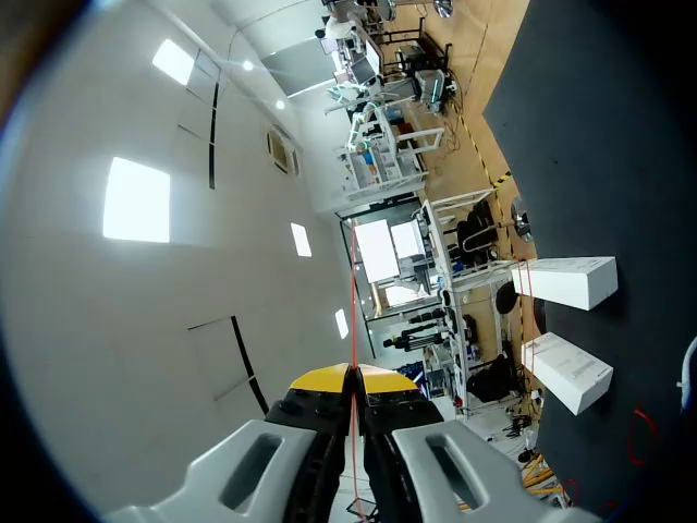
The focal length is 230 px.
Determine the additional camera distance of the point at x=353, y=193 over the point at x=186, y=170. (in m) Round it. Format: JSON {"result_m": 3.0}
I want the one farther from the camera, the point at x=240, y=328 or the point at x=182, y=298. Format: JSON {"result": "point at x=240, y=328"}
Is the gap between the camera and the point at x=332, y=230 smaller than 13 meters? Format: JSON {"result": true}
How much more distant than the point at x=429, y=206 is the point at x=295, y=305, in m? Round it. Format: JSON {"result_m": 1.3}
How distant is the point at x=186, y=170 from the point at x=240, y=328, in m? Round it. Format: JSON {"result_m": 1.6}
